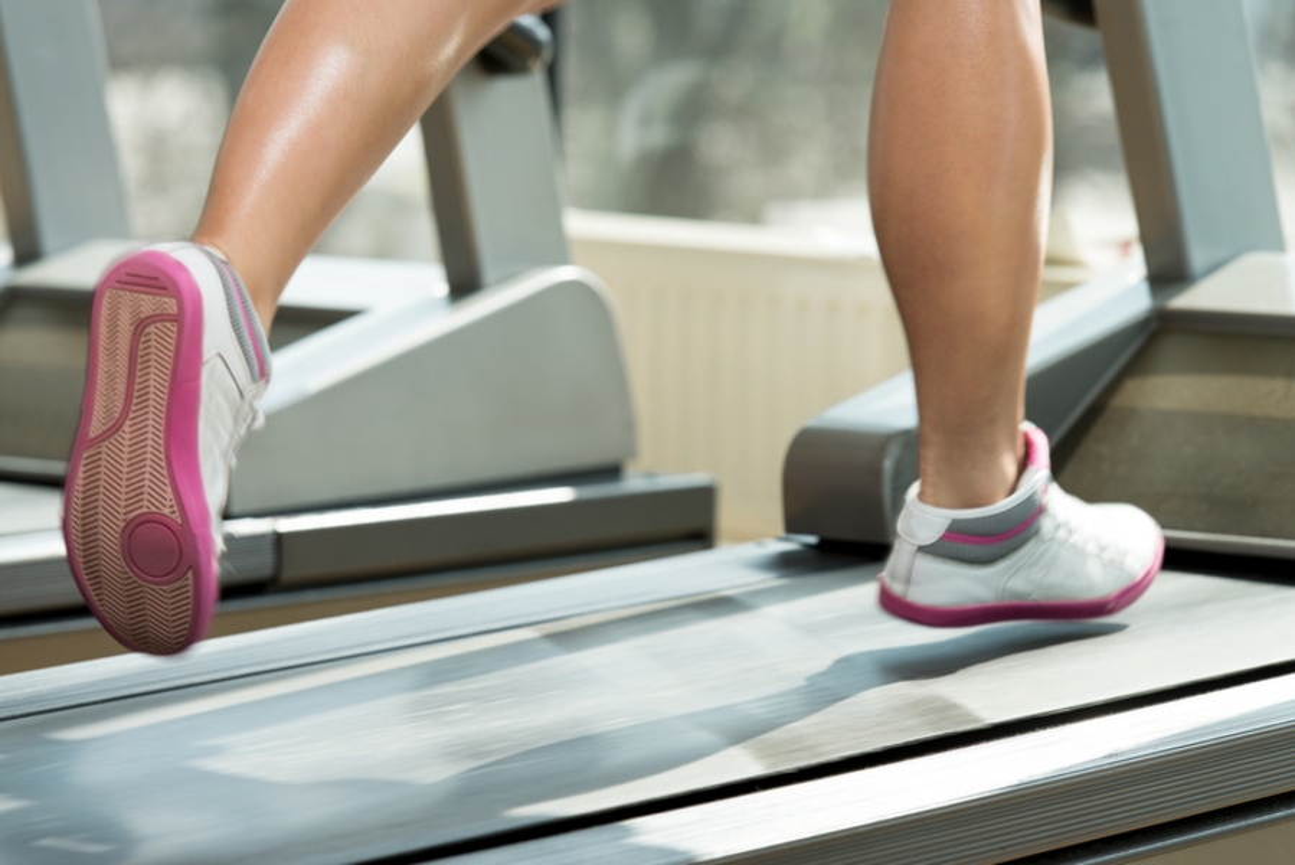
Side to side, the width of the pink and white running shoe near (162, 443) is about nine centimetres.
Judging from the image, the pink and white running shoe near (162, 443) is about twenty-four centimetres long.
In camera coordinates, the pink and white running shoe near (162, 443) has a depth of one hundred twenty-two centimetres.
Between the radiator and the gray treadmill housing near (445, 392), the one closer to the camera is the gray treadmill housing.
